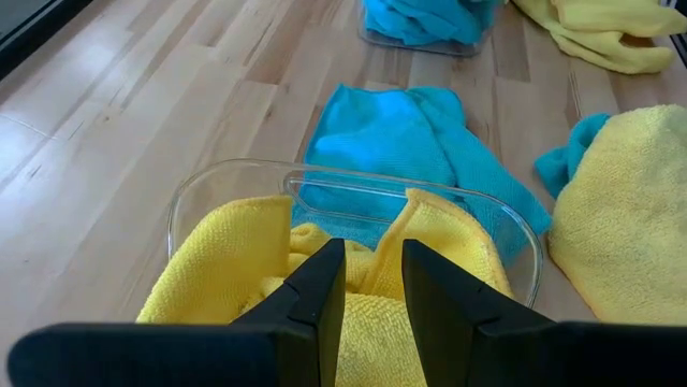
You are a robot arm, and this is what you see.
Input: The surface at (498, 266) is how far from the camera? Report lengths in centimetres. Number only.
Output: 15.6
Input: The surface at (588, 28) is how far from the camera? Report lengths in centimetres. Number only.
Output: 39.6
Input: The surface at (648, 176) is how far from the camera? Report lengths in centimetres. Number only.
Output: 24.5
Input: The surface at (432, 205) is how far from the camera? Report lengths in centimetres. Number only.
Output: 17.1
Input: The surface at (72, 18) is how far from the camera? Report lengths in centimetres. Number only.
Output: 41.3
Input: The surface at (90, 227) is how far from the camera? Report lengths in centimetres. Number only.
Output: 26.8
